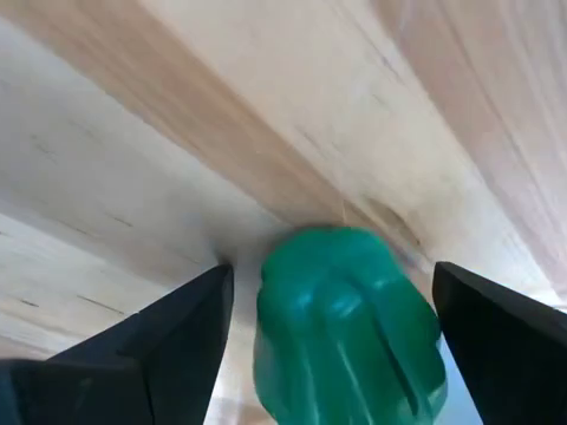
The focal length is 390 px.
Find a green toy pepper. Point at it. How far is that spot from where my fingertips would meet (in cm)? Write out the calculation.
Where the fingertips would meet: pixel (338, 279), depth ≈ 10.9 cm
Green toy pepper: pixel (350, 365), depth ≈ 8.5 cm
Ahead = object depth - fingertip depth = 8.5 - 10.9 = -2.4 cm
Right of the fingertips ≈ 0.0 cm
Down from the fingertips ≈ 1.5 cm
Distance = √(ahead² + right² + down²) = √((-2.4)² + 0.0² + 1.5²) = 2.8 cm
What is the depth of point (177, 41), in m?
0.06
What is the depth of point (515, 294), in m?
0.08
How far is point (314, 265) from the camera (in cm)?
9.2
